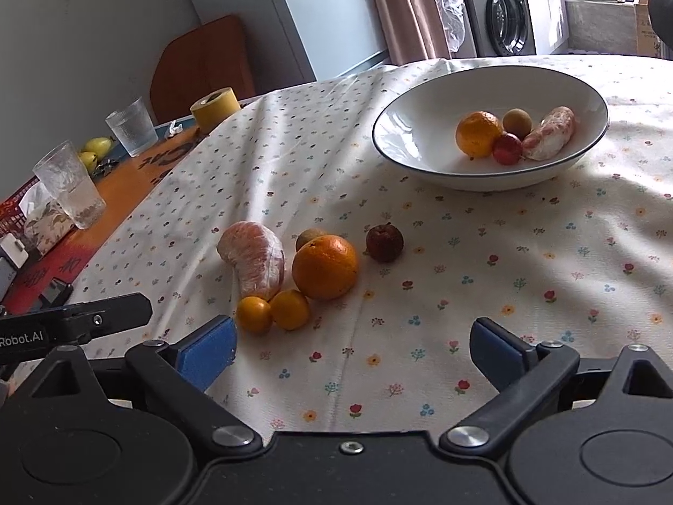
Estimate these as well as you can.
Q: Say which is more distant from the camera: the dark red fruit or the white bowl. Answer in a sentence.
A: I think the white bowl.
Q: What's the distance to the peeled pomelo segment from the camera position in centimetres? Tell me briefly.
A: Roughly 29 centimeters from the viewpoint.
